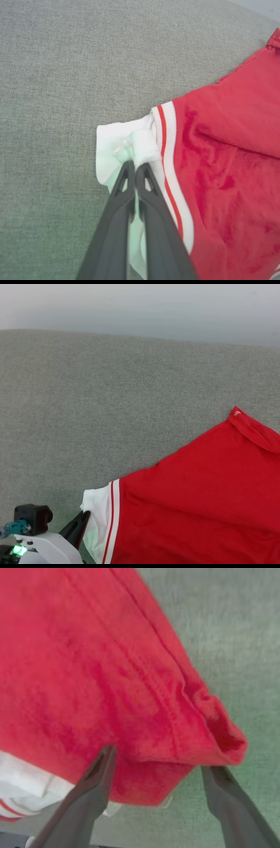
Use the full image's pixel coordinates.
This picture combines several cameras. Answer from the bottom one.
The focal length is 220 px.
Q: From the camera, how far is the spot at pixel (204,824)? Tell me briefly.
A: Its depth is about 12.3 cm.
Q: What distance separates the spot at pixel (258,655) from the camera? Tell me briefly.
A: The spot at pixel (258,655) sits about 8.8 cm away.
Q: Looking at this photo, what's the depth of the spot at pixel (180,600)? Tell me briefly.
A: 8.9 cm, roughly.
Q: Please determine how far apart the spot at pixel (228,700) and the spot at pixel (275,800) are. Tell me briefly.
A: I'd say 5.7 cm.
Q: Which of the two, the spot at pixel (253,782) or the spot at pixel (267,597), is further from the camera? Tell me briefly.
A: It would be the spot at pixel (253,782).
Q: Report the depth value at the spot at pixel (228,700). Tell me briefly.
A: It's roughly 9.6 cm from the lens.
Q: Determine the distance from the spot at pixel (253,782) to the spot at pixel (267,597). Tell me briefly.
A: They're about 8.3 cm apart.
